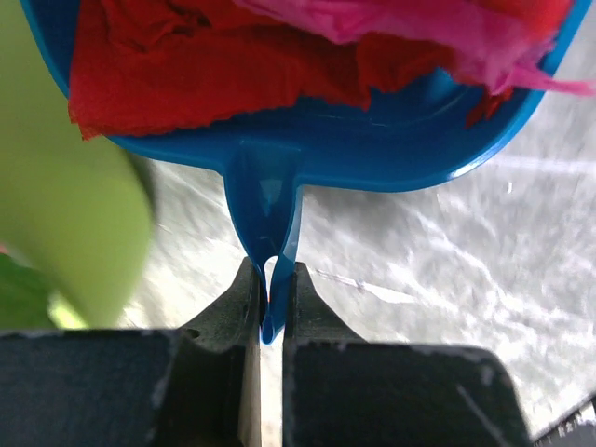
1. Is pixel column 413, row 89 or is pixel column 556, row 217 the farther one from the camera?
Of pixel column 413, row 89 and pixel column 556, row 217, the one farther from the camera is pixel column 556, row 217.
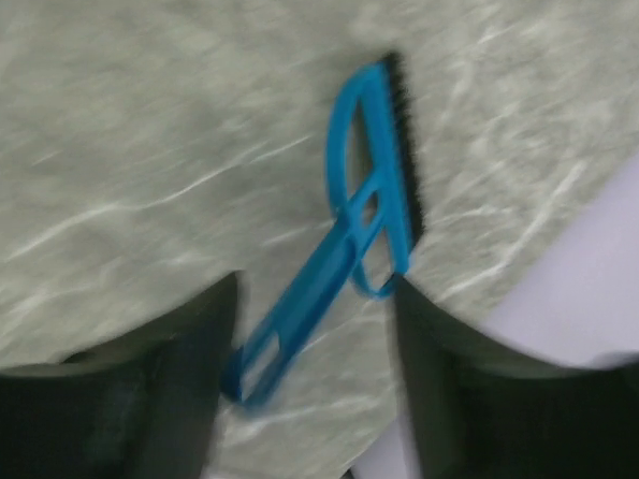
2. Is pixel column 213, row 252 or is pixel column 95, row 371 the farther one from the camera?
Of pixel column 213, row 252 and pixel column 95, row 371, the one farther from the camera is pixel column 213, row 252.
